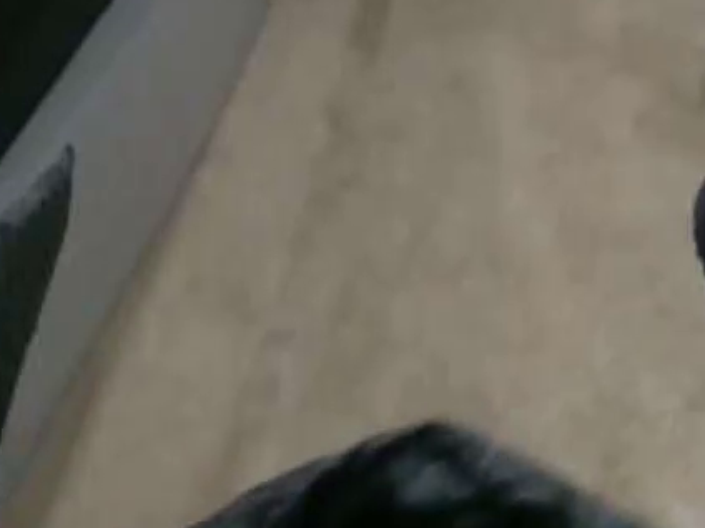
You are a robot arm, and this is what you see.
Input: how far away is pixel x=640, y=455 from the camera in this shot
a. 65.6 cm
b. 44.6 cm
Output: a. 65.6 cm
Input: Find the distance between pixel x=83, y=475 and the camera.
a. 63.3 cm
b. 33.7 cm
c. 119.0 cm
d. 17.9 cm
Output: a. 63.3 cm
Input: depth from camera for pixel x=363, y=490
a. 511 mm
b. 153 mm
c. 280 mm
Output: c. 280 mm
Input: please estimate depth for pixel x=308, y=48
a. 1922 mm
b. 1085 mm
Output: b. 1085 mm
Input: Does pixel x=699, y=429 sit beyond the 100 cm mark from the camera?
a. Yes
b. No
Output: b. No
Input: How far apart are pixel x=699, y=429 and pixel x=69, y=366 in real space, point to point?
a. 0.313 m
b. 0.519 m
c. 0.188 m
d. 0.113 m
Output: b. 0.519 m
